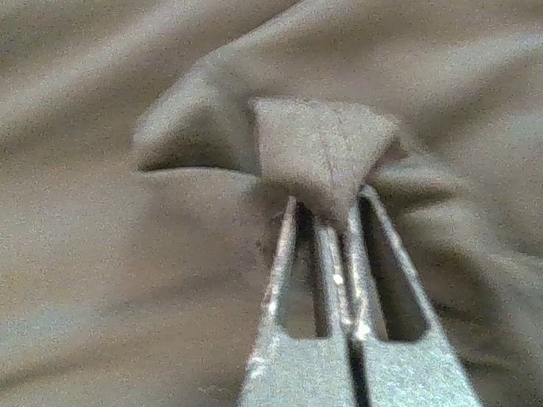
- Checking: how far is the surface at column 49, row 9 from the surface at column 149, row 315?
A) 25 inches
B) 3 inches
C) 5 inches
D) 12 inches
- C
- How far would I have to move to get from the surface at column 417, row 103 to the garment at pixel column 39, row 220 in a straight line?
A) 2 inches
B) 11 inches
C) 4 inches
D) 6 inches
- D
- I need to know if the garment at pixel column 39, row 220 is closer than 14 inches to the camera.
A) Yes
B) No
- A
- Distance of the surface at column 135, row 235 relative to the surface at column 534, row 154?
A) 14 inches
B) 6 inches
- B
